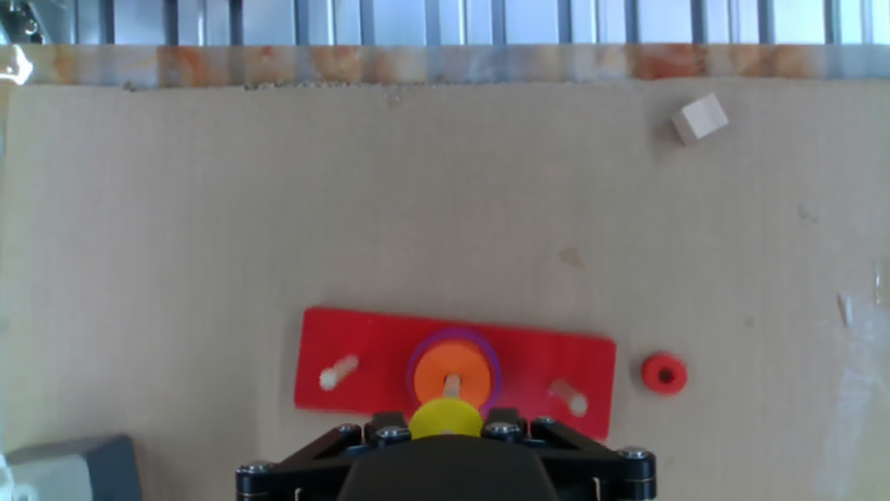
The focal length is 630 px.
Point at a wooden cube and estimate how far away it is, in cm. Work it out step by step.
Location: (700, 120)
Edge pixels: (691, 103), (707, 134)
Size in the image = sqrt((707 - 691)^2 + (134 - 103)^2) = 35 px
Real size: about 1.9 cm
Distance = focal length * real size / size in the image = 630 * 1.9 / 35 = 34.2 cm
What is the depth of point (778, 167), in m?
0.366
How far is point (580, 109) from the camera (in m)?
0.369
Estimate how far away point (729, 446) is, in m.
0.364
